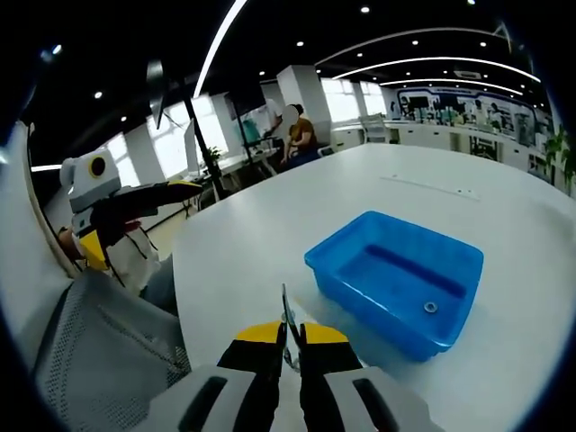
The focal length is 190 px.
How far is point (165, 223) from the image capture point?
348.0 centimetres

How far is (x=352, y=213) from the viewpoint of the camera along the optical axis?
0.355 meters

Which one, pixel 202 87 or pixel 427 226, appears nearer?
pixel 427 226

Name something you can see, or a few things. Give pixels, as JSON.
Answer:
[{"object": "tweezers", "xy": [286, 316]}]

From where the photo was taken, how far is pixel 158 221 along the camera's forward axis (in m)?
3.550

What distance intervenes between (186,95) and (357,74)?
574.5cm

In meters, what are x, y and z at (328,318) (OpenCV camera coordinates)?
(0.040, 0.092, 0.184)

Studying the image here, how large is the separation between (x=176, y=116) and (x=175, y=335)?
4.548 meters

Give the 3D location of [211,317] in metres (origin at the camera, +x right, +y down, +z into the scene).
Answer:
(-0.106, 0.115, 0.219)

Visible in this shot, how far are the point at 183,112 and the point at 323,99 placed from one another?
10.496 feet

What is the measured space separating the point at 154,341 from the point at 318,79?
4864 millimetres

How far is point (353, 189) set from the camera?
455mm

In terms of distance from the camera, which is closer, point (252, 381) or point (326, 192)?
point (252, 381)

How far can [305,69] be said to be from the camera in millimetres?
3078

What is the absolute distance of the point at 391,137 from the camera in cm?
232.4

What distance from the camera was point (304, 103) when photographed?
339.0cm

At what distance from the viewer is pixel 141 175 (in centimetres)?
306.0

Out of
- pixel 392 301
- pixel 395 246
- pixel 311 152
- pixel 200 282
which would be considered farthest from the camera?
pixel 311 152
